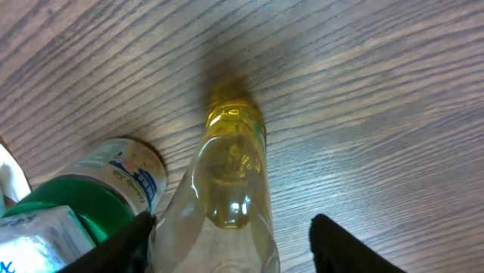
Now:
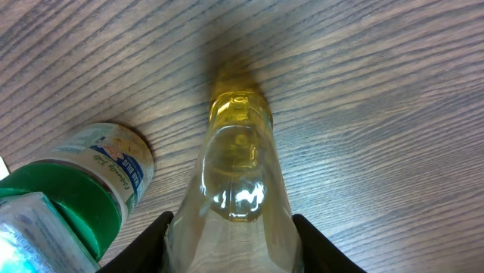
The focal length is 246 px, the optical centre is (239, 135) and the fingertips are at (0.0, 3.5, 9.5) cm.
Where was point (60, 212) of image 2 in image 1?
[84, 225]
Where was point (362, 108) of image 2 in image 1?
[367, 124]
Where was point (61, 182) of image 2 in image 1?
[84, 196]
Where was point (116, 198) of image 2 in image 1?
[132, 211]
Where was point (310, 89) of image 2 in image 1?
[316, 106]
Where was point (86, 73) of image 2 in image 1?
[105, 92]
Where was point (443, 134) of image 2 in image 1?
[447, 150]
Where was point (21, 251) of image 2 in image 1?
[50, 261]
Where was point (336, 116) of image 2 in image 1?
[341, 132]
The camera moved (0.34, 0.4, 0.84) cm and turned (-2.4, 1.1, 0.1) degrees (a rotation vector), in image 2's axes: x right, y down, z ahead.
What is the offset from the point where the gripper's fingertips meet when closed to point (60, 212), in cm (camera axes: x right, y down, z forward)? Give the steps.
Same point in image 1: (84, 225)
Lens distortion: small
With the camera's turn undone = (84, 225) rotated by (2.4, -1.1, -0.1) degrees = (80, 215)
Shift in x = 80 − 60 = 20 px
Pixels from centre = 80 − 239 = -159 px
Depth = (focal length × move right − pixels from centre × move ahead) / shift = (246 × 0.34 − (-159) × 0.84) / 20 = (83.64 − (-133.56)) / 20 = 217.2 / 20 = 10.9 cm
Right of the camera = (x − centre x) × depth / focal length = (60 − 239) × 10.9 / 246 = -7.9 cm
Down from the camera = (y − centre y) × depth / focal length = (212 − 135) × 10.9 / 246 = 3.4 cm
From the fingertips = (right, down, depth) − fingertips = (-7.9, 3.4, 10.9) − (0.0, 3.5, 9.5) = (-7.9, -0.1, 1.4) cm
Is that point where the fingertips would close? no
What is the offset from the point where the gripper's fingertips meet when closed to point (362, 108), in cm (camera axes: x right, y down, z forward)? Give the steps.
Same point in image 1: (367, 124)
Lens distortion: small
With the camera's turn undone = (367, 124) rotated by (2.4, -1.1, -0.1) degrees = (361, 114)
Shift in y = 114 − 108 = 6 px, too small to triangulate
Depth ≈ 17.6 cm
Right of the camera = (x − centre x) × depth / focal length = (362 − 239) × 17.6 / 246 = 8.8 cm
Down from the camera = (y − centre y) × depth / focal length = (108 − 135) × 17.6 / 246 = -1.9 cm
From the fingertips = (right, down, depth) − fingertips = (8.8, -1.9, 17.6) − (0.0, 3.5, 9.5) = (8.8, -5.4, 8.1) cm
Is that point where the fingertips would close? no
